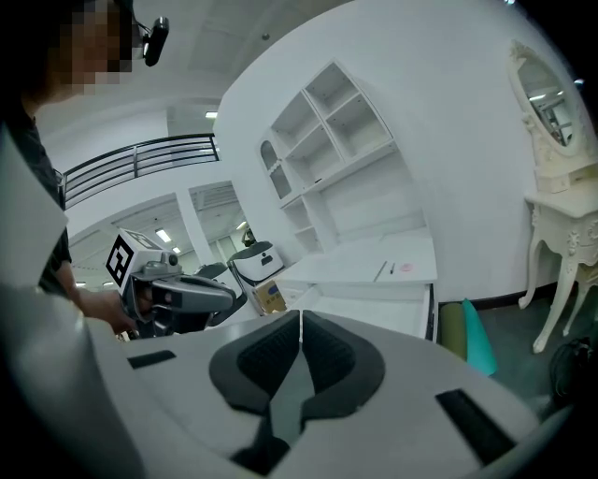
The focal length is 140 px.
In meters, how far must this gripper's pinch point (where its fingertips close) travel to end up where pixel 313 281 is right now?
0.643

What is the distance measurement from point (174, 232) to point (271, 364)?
4.649m

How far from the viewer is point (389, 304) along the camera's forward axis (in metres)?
0.489

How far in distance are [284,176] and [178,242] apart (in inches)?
180.77

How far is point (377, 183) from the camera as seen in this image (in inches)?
33.58

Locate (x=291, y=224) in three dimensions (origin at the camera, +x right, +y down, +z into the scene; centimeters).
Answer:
(-7.8, -14.1, 127.4)

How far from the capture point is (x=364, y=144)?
0.794m

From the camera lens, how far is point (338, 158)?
3.161 feet

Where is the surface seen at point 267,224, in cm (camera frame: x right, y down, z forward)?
(-46.6, -23.4, 196.0)

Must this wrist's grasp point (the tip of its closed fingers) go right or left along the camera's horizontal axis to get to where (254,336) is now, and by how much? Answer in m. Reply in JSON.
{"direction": "left", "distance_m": 0.017}

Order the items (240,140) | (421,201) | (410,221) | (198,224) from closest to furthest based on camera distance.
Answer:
(421,201) → (410,221) → (240,140) → (198,224)

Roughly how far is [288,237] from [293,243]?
0.111 meters

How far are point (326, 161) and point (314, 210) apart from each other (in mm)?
412

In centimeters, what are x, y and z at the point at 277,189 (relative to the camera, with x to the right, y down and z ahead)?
(-19.8, -44.8, 118.6)

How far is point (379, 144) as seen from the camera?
1.851ft

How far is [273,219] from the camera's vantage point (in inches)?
72.07

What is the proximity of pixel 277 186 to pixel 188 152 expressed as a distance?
2.544m

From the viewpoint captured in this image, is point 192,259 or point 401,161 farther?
point 192,259

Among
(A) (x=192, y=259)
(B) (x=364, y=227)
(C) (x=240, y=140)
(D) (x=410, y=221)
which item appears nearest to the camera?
(D) (x=410, y=221)

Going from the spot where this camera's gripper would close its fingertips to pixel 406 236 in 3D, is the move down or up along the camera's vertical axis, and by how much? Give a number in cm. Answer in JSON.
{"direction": "up", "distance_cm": 7.9}

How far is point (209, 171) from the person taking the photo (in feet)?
6.894

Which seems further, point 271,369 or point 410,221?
point 410,221

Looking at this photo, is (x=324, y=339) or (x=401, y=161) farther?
(x=401, y=161)

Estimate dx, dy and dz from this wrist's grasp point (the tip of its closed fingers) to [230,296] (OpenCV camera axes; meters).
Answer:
(-0.080, 0.016, 0.051)

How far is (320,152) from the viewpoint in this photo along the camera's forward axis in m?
1.041

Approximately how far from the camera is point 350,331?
2.64 inches

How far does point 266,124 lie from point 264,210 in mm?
1076
